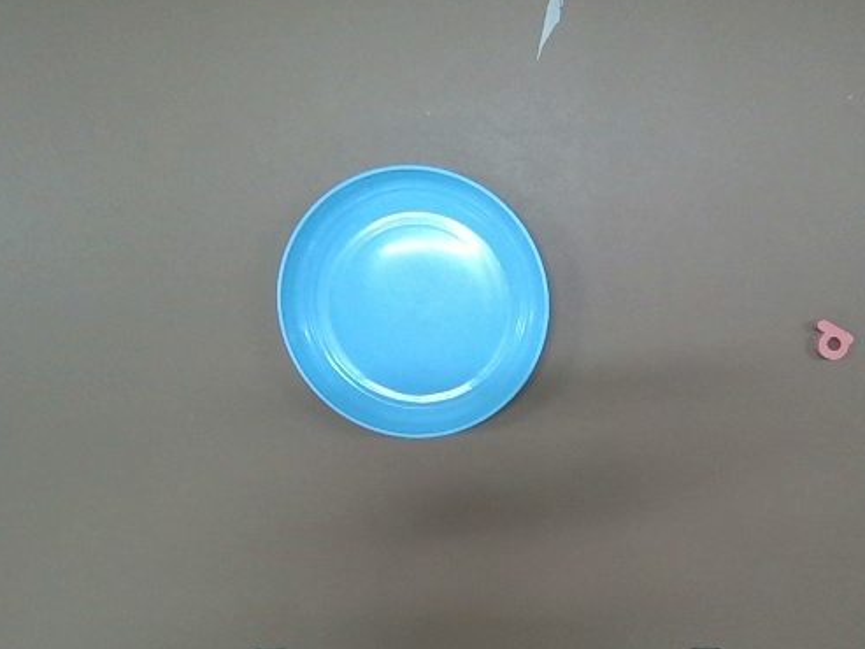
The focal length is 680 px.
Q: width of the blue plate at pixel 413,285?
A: roughly 19.6 cm
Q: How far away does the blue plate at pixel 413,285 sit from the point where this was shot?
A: roughly 51.3 cm
